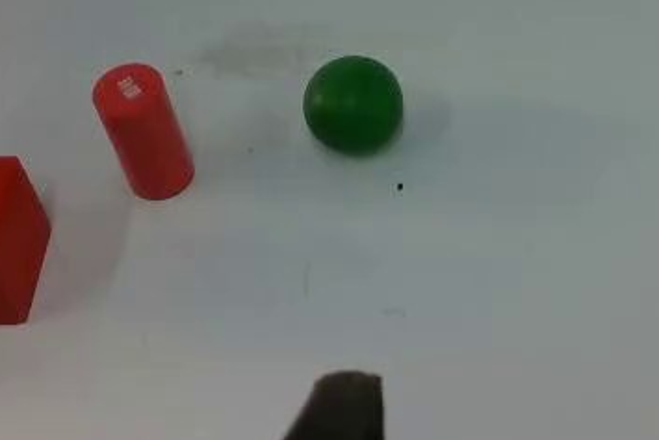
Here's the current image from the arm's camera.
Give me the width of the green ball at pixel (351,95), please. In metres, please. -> 0.043 metres.
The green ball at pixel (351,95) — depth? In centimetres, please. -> 48.6 centimetres.
